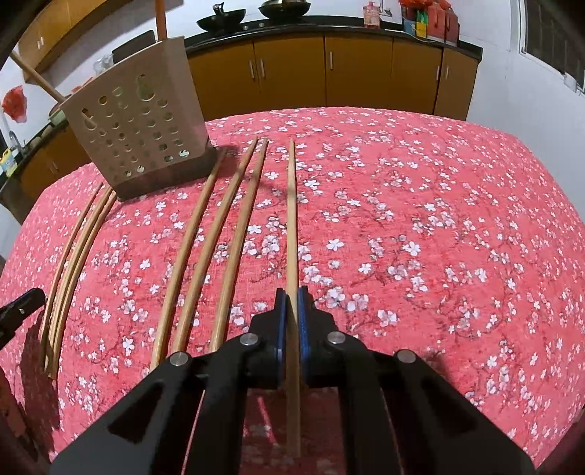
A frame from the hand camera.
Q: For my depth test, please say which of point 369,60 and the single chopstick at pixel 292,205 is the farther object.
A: point 369,60
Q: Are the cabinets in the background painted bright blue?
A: No, they are brown.
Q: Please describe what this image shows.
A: The image shows a black gripper over a table with a red floral covering, on which several slender wooden sticks lie near a perforated holder, with kitchen cabinets and a dark countertop in the background.
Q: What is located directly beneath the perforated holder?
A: A patterned tablecloth
